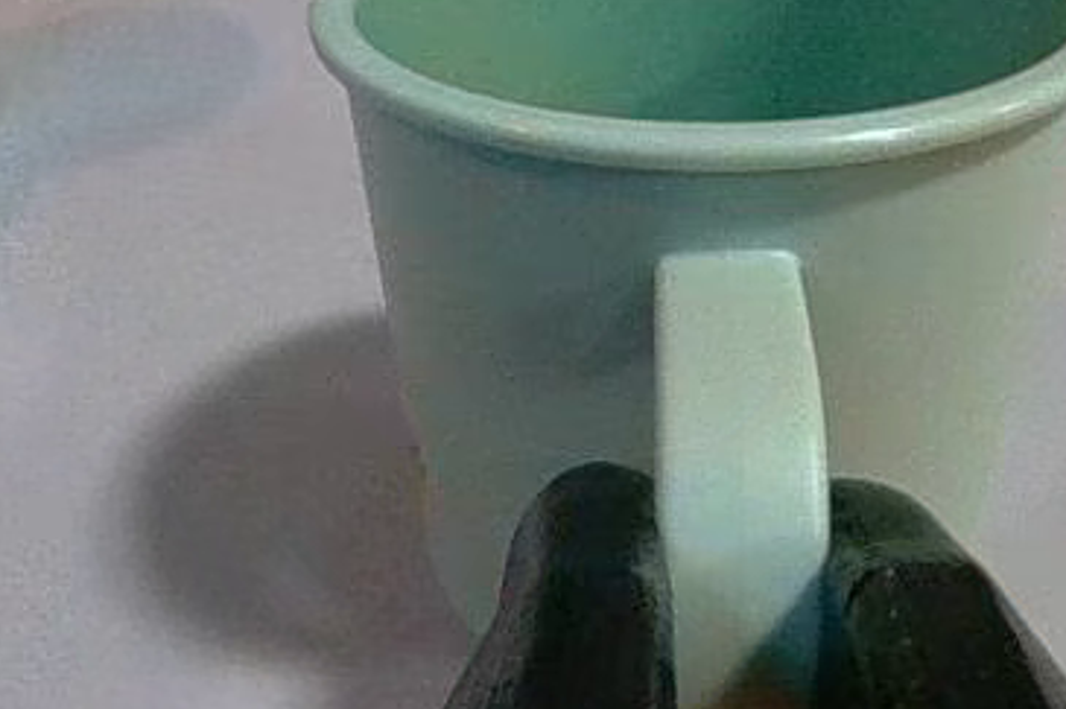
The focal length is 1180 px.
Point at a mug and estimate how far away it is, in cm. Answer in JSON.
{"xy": [711, 141], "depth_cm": 10.0}
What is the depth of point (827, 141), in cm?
10.0
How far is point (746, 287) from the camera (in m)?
0.10
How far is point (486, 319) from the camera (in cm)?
12.5
